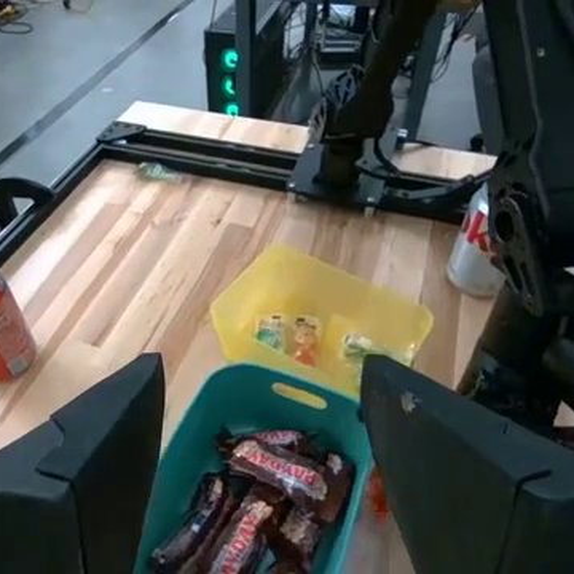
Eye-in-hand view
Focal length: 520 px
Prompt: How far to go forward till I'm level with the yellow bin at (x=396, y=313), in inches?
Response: 14.9in

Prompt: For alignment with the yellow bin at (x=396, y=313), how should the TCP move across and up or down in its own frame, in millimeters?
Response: right 162mm / down 140mm

